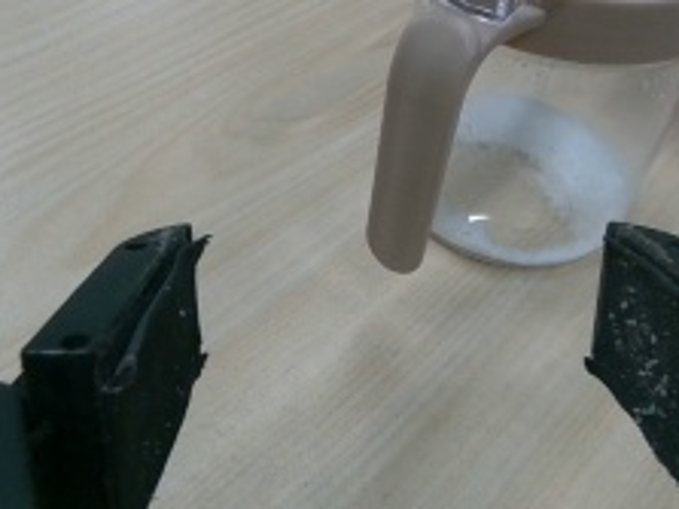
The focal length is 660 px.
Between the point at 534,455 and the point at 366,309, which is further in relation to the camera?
the point at 366,309

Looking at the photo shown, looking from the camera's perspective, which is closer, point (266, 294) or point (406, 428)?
point (406, 428)

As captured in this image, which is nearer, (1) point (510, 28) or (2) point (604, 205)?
(1) point (510, 28)

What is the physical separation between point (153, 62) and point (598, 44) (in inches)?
7.43

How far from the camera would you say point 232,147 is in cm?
23.7

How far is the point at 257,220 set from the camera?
21.5 cm

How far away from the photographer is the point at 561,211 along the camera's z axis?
0.187 meters

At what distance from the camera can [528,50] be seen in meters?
0.146

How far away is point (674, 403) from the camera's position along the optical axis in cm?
8.1

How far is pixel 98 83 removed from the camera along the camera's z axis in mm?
259

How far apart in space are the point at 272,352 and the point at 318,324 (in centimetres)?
1.5

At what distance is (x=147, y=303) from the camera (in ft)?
0.271

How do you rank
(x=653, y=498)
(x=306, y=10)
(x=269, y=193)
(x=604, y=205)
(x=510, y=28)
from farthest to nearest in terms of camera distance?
1. (x=306, y=10)
2. (x=269, y=193)
3. (x=604, y=205)
4. (x=653, y=498)
5. (x=510, y=28)

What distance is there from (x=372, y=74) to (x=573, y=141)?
4.71 inches

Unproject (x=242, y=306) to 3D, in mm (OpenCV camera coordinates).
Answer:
(-28, 15, 193)

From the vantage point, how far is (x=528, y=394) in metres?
0.176

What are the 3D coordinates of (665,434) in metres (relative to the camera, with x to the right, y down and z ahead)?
(0.041, 0.022, 0.083)

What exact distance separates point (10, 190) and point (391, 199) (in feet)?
0.446

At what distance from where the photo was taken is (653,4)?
13.4 centimetres

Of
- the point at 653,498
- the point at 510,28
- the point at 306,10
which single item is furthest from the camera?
the point at 306,10

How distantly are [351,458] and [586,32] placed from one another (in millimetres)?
112

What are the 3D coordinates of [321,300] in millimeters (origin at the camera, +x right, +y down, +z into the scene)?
(-5, 13, 195)
